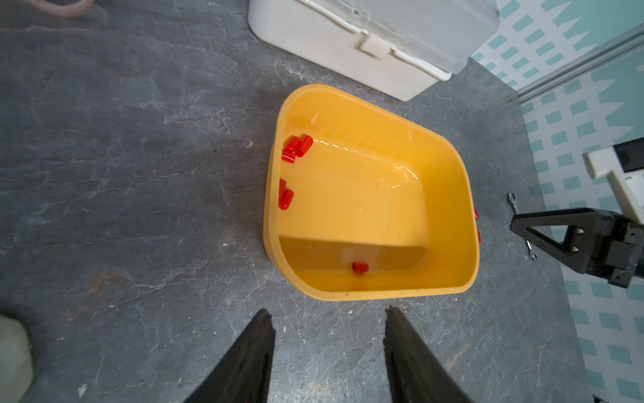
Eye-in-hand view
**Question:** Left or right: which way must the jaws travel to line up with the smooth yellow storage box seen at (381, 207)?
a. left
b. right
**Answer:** b. right

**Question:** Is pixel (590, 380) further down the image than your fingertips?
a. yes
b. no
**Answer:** a. yes

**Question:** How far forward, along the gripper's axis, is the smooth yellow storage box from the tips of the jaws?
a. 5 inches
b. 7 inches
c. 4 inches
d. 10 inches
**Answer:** b. 7 inches

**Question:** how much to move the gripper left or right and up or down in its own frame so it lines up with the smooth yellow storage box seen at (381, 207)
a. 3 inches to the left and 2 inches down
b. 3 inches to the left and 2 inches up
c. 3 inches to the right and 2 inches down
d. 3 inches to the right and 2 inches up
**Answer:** c. 3 inches to the right and 2 inches down

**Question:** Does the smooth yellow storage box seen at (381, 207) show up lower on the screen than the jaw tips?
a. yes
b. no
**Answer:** b. no

